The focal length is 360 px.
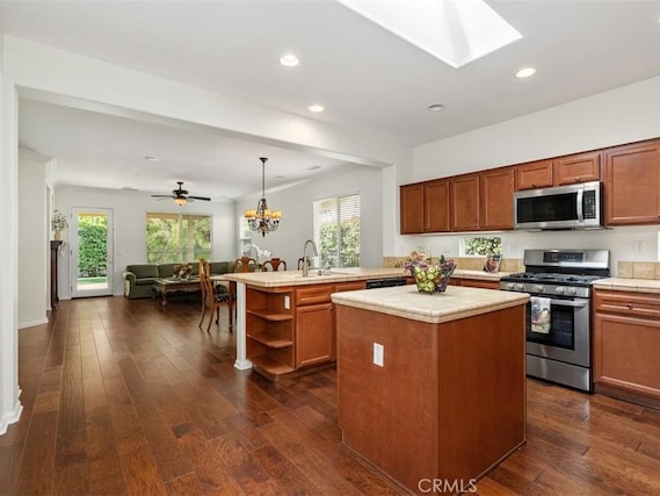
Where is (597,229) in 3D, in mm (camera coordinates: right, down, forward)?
(2608, -180, 3376)

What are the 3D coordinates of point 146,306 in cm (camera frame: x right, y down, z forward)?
(-386, 123, 765)

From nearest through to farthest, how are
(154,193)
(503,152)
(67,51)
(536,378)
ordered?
(67,51), (536,378), (503,152), (154,193)

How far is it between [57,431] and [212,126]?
272 centimetres

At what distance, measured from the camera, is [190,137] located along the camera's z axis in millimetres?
4888

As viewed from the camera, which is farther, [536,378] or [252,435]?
[536,378]

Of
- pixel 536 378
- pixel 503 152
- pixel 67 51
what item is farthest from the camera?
pixel 503 152

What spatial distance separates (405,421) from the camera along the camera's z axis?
1810 mm

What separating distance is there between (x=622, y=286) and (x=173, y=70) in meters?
4.12

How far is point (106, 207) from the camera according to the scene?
927 cm

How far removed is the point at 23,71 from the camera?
2.65m

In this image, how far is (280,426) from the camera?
98.1 inches

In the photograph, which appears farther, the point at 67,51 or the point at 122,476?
the point at 67,51

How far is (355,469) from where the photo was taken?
6.52ft

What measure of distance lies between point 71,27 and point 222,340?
11.7 feet

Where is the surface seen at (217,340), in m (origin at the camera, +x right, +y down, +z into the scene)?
(-1.48, 1.23, 4.75)

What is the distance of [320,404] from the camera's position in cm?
284

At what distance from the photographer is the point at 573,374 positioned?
3042mm

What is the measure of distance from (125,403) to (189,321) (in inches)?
127

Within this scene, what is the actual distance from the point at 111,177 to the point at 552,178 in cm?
797

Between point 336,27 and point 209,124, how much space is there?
163 cm

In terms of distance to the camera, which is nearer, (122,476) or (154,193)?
(122,476)

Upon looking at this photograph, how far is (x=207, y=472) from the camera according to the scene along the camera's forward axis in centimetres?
199
